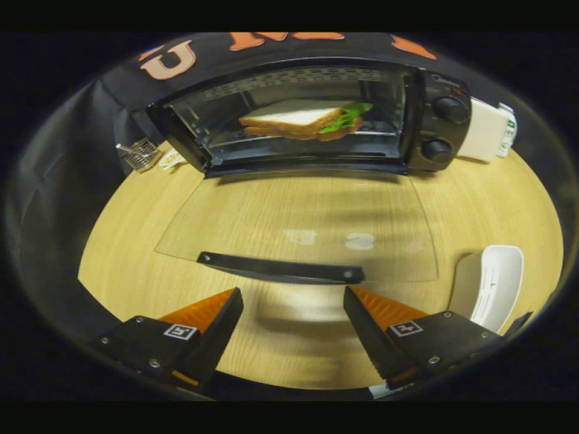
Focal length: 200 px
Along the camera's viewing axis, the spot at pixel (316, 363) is 12.6 cm out.
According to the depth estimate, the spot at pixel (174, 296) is 19.6 cm from the camera.
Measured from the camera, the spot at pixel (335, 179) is 23.7 cm away.
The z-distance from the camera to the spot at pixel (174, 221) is 28.0 cm.
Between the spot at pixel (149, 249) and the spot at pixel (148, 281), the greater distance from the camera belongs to the spot at pixel (149, 249).
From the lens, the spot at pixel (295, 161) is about 24.1 cm away.
